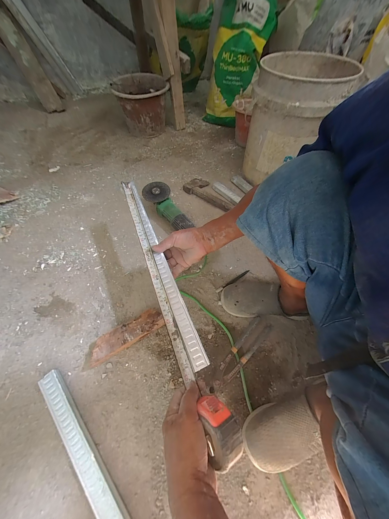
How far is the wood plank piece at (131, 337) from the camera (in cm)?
46.4
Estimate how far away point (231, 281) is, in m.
0.57
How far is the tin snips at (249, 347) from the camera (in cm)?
47.0
